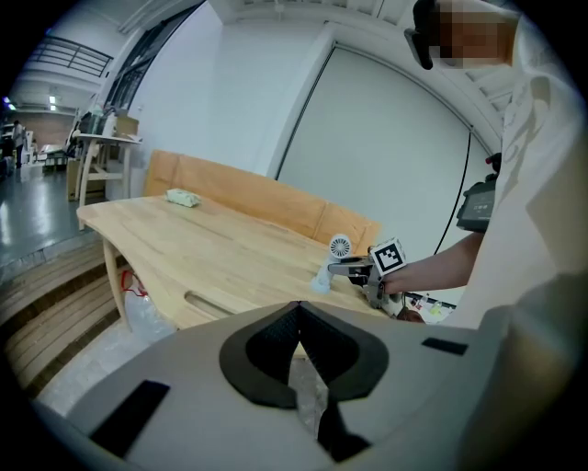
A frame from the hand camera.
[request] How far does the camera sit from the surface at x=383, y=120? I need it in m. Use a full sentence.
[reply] The surface at x=383, y=120 appears at a camera distance of 0.865 metres.
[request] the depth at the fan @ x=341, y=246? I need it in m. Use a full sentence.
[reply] In this image, the depth of the fan @ x=341, y=246 is roughly 0.362 metres.
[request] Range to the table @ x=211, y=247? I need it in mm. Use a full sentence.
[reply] In this image, the depth of the table @ x=211, y=247 is roughly 393 millimetres.
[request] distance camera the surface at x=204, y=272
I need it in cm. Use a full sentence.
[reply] In camera coordinates, the surface at x=204, y=272 has a depth of 28.9 centimetres.
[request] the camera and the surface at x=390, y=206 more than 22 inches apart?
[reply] Yes
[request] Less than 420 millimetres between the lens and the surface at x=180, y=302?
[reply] Yes
